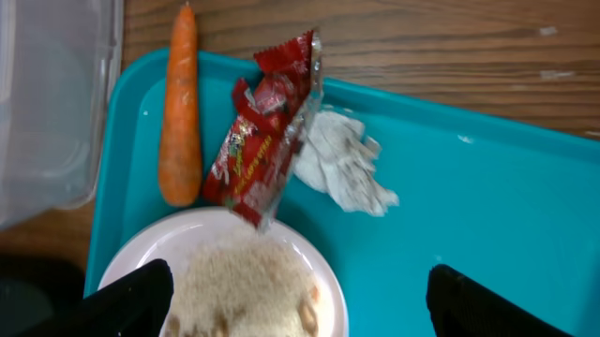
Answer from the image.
Along the approach direction, how far is the teal tray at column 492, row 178 past the fingertips? Measure in cm. The teal tray is 14.3cm ahead.
gripper axis vs the carrot: inside 3.6cm? no
How far must I push the gripper forward so the fingertips line up with the red wrapper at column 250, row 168? Measure in cm. About 12.2cm.
